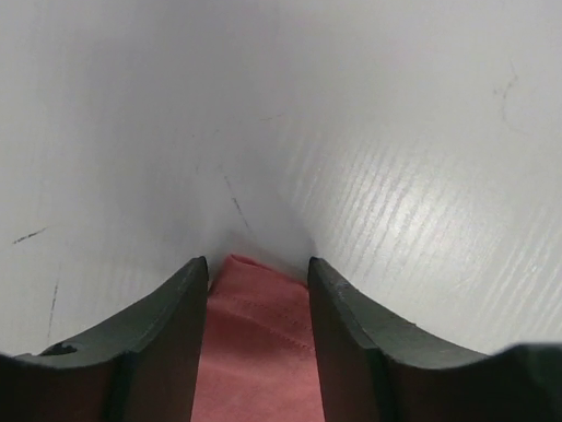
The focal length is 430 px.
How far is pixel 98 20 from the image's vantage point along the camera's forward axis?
0.123 metres

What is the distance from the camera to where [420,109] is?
0.135 m

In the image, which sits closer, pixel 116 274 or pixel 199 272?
pixel 199 272

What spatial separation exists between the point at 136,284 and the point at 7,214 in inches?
1.96

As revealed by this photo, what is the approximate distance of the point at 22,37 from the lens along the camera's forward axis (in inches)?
4.88

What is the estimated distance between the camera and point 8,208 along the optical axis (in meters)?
0.141

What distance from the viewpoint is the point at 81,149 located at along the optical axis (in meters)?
0.135

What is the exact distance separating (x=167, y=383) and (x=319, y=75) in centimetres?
9.5

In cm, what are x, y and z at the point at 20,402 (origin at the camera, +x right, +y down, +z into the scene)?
(-2.4, 1.8, 3.8)

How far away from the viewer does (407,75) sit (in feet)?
0.430

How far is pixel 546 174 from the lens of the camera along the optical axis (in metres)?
0.144

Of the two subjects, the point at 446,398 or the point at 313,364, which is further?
the point at 313,364

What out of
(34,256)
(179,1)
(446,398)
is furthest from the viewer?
(34,256)

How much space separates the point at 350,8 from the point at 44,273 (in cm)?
13.5

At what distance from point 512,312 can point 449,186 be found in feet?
0.188

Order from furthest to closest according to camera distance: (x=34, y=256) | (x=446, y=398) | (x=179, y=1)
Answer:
1. (x=34, y=256)
2. (x=179, y=1)
3. (x=446, y=398)

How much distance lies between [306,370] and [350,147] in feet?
0.272

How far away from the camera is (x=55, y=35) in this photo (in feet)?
0.407

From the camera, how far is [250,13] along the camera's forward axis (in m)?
0.124

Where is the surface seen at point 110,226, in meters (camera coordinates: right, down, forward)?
(-0.059, 0.005, 0.144)

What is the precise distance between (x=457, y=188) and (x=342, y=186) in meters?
0.038

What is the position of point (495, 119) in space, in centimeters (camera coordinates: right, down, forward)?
(6.7, -2.8, 13.7)

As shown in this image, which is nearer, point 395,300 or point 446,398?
point 446,398
